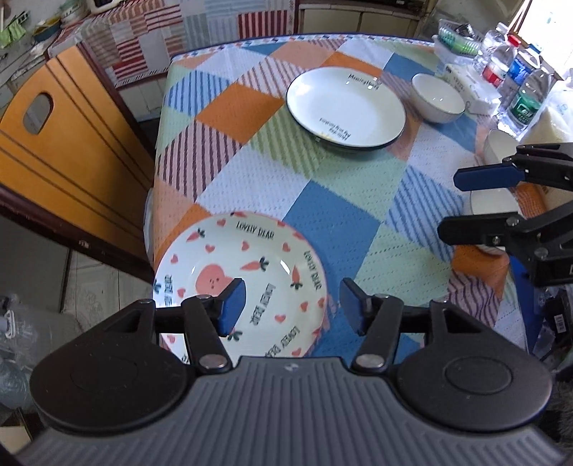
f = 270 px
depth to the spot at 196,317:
8.3 centimeters
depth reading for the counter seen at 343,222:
35.1 centimeters
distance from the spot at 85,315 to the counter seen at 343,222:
127.3 centimeters
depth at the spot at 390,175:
38.6 centimeters
